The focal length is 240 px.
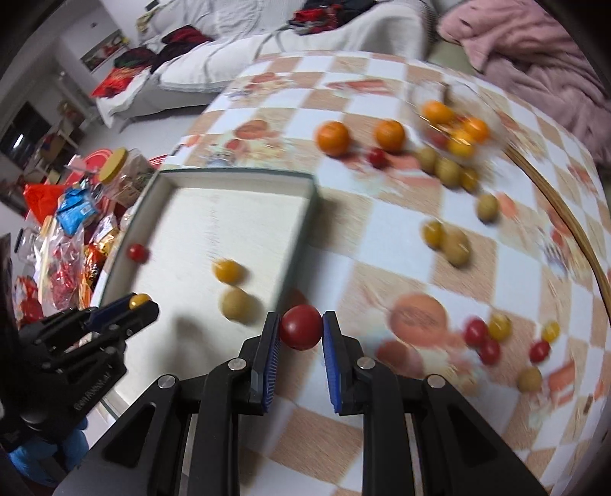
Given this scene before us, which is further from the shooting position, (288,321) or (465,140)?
(465,140)

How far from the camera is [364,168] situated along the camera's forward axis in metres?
0.222

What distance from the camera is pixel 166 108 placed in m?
1.269

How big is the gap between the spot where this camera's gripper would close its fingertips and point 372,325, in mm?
71

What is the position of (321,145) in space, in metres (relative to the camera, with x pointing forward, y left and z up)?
(0.222, -0.023, 0.119)

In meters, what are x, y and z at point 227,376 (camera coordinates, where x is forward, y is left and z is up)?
(0.068, 0.024, -0.038)

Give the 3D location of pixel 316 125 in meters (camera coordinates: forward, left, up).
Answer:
(0.260, -0.020, 0.170)

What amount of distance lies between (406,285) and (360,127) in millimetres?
194

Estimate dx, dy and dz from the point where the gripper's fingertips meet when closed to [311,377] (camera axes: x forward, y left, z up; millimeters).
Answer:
(39, -8, -55)

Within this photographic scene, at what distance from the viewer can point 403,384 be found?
6.7cm

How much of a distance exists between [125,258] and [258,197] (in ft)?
0.588

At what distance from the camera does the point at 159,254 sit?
23.8 cm

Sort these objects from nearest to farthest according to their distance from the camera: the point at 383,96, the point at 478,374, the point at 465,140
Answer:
the point at 478,374 → the point at 465,140 → the point at 383,96

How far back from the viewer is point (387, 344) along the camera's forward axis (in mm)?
163

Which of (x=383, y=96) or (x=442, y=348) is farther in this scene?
(x=383, y=96)

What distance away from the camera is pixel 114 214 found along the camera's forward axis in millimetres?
538

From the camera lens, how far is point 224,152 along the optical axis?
27.8cm

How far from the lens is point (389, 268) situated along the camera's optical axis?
0.184m

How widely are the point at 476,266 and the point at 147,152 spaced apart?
6.404ft

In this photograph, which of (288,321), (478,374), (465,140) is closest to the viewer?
(288,321)

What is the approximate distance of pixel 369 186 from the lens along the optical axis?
214 mm

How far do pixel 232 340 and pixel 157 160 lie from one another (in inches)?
29.85

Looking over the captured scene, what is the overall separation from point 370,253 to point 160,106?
193.1 centimetres

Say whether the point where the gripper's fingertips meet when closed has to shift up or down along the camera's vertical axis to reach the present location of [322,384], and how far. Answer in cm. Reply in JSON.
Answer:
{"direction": "down", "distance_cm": 6.0}

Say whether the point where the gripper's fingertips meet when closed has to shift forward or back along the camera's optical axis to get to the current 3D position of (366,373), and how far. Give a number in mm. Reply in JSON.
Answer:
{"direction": "back", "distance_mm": 59}

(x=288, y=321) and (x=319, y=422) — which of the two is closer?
(x=288, y=321)

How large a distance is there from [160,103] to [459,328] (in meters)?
1.982
